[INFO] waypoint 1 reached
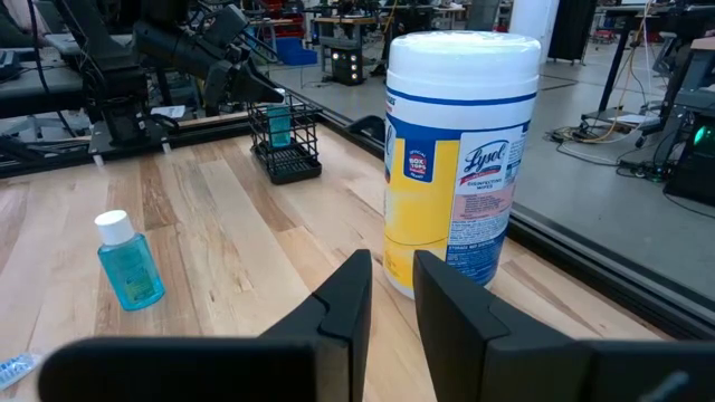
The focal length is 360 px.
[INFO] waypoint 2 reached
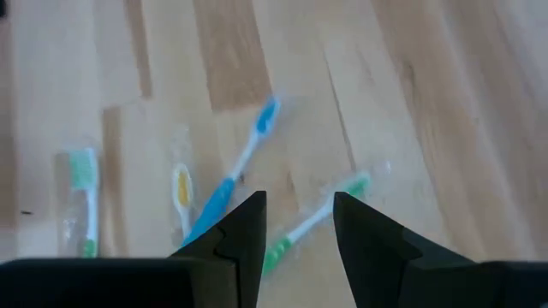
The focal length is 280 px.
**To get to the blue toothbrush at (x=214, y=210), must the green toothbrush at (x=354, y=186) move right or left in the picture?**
left

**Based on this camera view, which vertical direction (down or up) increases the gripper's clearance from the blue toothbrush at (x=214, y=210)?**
up

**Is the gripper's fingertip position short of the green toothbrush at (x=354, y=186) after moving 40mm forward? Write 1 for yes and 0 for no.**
1

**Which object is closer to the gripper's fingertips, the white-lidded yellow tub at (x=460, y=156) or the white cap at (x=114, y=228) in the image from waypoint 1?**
the white-lidded yellow tub

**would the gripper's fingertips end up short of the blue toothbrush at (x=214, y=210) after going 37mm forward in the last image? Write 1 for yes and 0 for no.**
1

